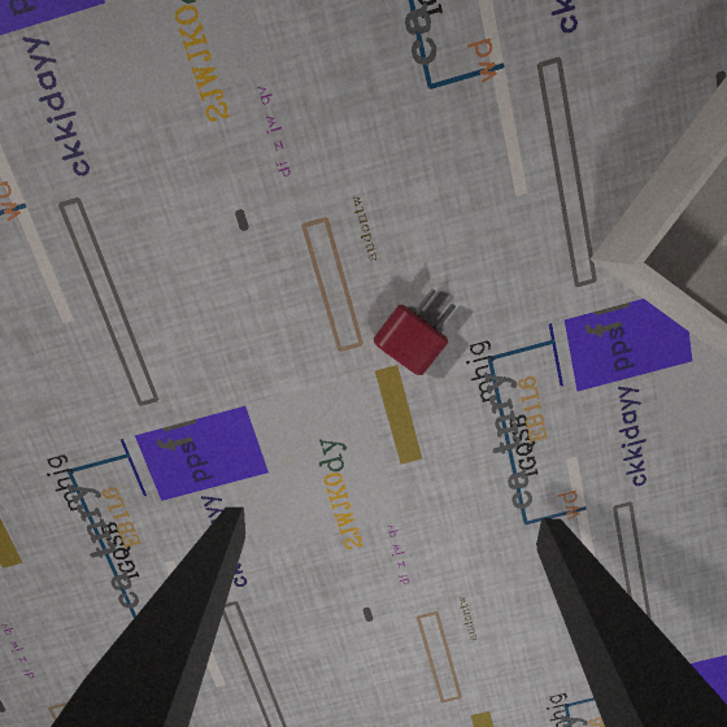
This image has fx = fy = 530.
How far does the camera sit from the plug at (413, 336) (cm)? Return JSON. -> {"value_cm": 25.9}
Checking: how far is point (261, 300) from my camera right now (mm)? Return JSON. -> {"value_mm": 269}
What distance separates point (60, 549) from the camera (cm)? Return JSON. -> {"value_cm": 30.1}
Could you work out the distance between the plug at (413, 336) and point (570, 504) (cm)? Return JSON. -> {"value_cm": 13.9}
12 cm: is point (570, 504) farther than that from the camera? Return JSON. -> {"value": true}
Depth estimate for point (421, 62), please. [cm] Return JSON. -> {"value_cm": 24.4}
